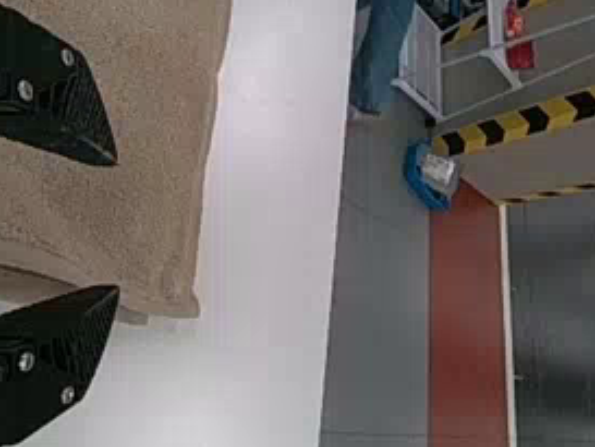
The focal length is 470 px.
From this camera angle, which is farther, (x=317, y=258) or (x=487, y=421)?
(x=487, y=421)

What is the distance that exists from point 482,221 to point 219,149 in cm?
264.3

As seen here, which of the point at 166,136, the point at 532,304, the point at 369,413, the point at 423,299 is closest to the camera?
the point at 166,136

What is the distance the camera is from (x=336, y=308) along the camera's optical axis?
66.53 inches

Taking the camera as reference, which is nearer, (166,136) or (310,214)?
(166,136)

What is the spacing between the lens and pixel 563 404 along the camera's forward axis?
323.4 cm

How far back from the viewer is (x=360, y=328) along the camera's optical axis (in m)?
1.772

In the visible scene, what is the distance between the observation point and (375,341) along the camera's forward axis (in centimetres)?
182.7

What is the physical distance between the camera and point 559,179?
252.7 centimetres

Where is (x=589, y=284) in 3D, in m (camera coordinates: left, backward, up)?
(-2.574, -4.227, -0.538)

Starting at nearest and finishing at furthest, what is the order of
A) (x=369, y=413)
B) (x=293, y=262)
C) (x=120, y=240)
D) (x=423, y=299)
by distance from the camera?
1. (x=120, y=240)
2. (x=293, y=262)
3. (x=369, y=413)
4. (x=423, y=299)

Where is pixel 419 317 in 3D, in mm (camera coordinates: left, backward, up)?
(-531, -2086, -410)

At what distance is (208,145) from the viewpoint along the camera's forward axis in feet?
1.208

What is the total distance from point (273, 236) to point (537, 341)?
10.455ft

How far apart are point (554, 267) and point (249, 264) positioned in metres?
3.773

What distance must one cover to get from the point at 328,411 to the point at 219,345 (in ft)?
4.425

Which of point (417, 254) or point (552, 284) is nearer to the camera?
point (417, 254)

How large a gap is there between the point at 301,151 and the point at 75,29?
0.719 feet

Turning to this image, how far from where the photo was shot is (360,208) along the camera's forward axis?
74.65 inches

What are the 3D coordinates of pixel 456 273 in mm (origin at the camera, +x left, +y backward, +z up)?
(-800, -2412, -253)

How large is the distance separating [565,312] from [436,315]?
1969 millimetres

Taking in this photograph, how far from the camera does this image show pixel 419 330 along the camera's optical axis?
6.786 feet

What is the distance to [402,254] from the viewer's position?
81.53 inches
